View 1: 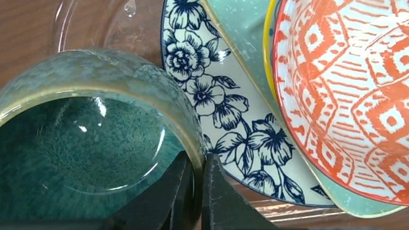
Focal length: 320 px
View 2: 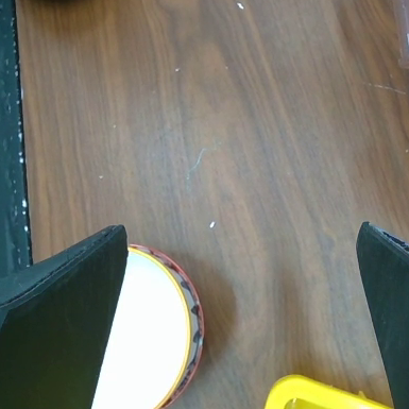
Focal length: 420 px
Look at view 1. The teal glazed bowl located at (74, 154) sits 6.2 centimeters from the gripper's fingertips.
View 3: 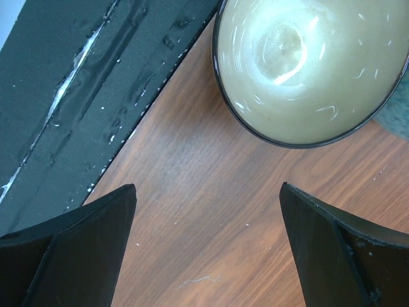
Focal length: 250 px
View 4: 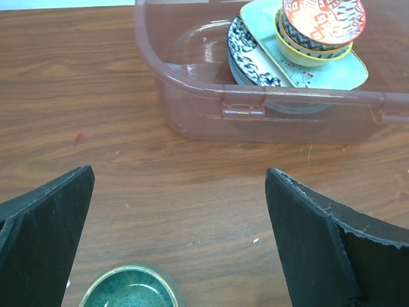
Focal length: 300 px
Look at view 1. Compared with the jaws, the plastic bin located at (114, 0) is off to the left.
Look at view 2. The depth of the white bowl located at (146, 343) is 25.6 centimeters.
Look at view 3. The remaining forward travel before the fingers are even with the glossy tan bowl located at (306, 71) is 10.5 centimeters.
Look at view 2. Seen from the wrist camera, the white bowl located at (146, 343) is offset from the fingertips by 5.9 centimeters to the left.
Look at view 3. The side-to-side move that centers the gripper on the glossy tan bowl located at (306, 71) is 8.2 centimeters to the right.
